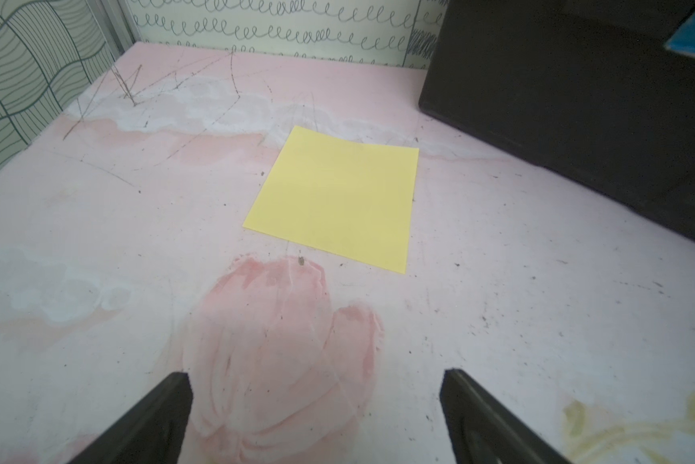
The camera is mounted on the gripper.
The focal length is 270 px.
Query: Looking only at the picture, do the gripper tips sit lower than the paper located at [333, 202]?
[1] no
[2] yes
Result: [2] yes
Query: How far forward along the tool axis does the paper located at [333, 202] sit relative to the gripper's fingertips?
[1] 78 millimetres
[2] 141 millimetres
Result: [2] 141 millimetres
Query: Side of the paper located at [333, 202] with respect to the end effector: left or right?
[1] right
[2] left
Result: [1] right
